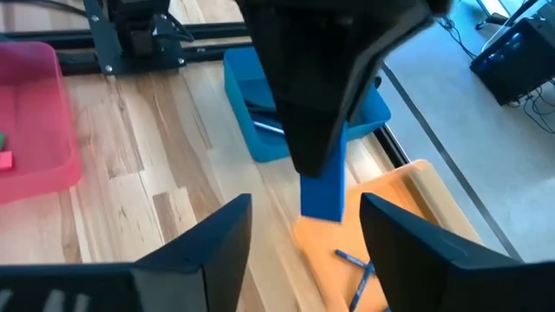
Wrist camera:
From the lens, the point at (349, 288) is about 0.40 m away.
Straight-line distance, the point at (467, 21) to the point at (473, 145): 1.69 m.
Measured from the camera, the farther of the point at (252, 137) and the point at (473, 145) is the point at (473, 145).
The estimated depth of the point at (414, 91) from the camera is 2.11 m.
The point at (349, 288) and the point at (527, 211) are 2.14 m apart.
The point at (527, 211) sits 1.87 m from the camera.
